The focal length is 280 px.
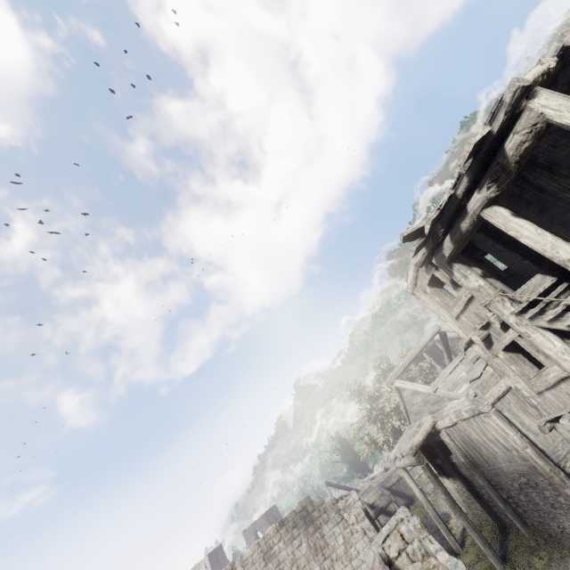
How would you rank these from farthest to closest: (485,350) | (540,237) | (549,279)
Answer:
(485,350) → (549,279) → (540,237)

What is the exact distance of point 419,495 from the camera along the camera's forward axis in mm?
17578

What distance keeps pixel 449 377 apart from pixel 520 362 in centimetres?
635

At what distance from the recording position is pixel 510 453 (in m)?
11.5

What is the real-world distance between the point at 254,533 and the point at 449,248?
227 feet

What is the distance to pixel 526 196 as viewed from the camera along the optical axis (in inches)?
308

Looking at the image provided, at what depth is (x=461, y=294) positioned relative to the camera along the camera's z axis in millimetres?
8820

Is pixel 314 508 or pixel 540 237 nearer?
pixel 540 237

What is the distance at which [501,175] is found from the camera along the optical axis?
6102mm

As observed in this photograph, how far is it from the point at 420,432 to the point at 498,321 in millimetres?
10523

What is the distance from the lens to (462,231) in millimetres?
7438

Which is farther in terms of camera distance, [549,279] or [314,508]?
[314,508]

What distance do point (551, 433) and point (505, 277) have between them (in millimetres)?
6377

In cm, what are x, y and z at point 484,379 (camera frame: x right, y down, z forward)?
(870, 413, 1240)

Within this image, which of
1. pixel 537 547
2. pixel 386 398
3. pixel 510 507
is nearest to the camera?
pixel 537 547

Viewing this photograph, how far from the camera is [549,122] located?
505cm

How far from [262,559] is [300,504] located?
11.3 ft

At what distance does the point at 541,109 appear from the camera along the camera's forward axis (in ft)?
16.4

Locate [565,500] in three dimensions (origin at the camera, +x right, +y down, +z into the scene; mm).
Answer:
(10029, 7708, 10172)

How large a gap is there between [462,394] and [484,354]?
4519 mm

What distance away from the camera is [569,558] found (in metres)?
10.3

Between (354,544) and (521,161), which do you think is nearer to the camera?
(521,161)

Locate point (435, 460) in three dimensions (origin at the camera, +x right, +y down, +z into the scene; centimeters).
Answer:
(953, 1117, 1809)
